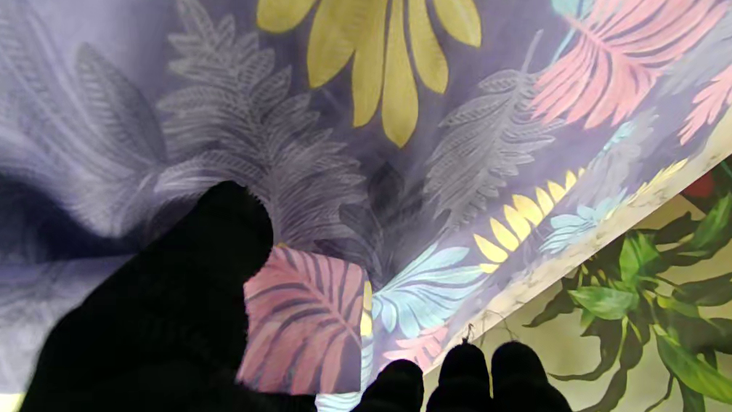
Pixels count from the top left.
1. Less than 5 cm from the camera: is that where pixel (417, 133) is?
No.
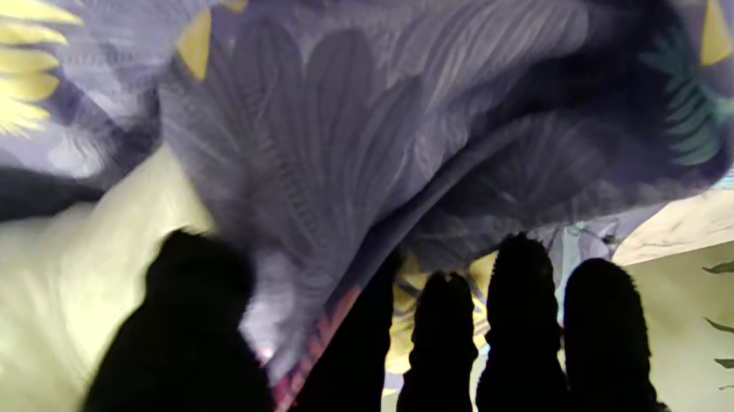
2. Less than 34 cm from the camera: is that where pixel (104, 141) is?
Yes.
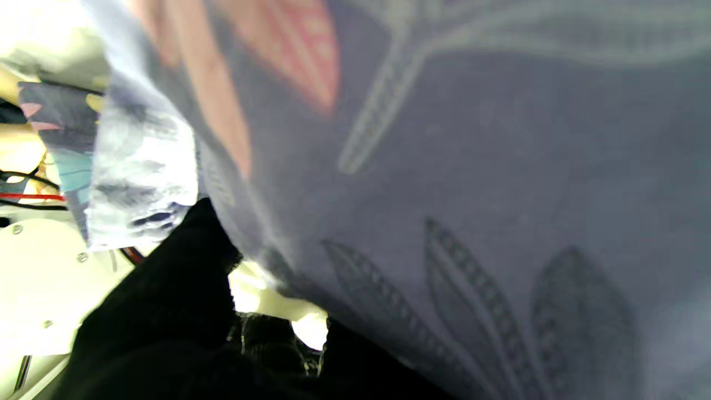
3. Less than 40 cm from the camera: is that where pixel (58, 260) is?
Yes.
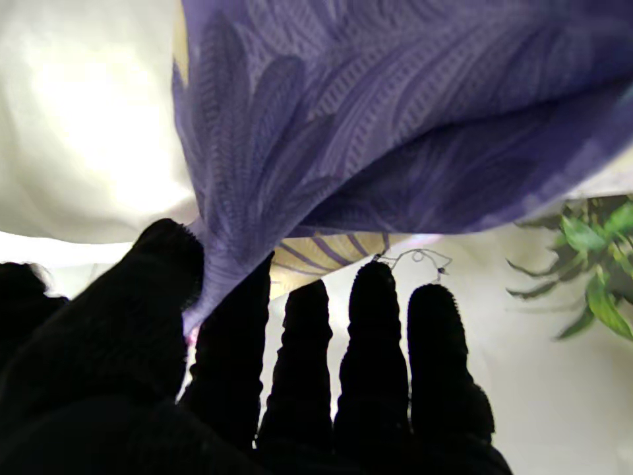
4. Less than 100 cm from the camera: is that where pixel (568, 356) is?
Yes.
